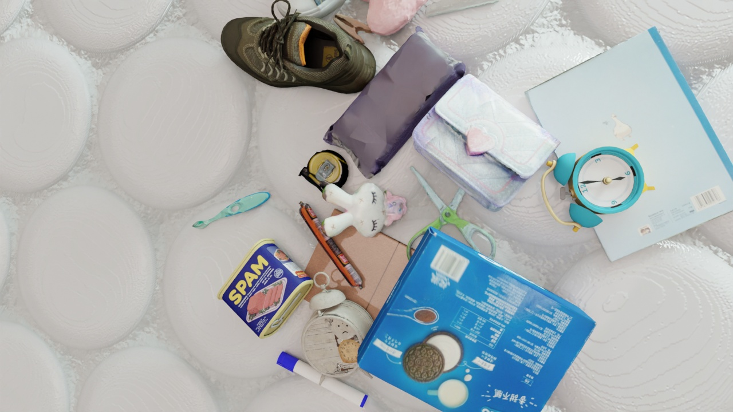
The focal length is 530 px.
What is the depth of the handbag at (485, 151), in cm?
69.1
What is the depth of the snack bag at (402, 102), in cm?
72.6
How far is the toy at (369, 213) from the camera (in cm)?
73.4
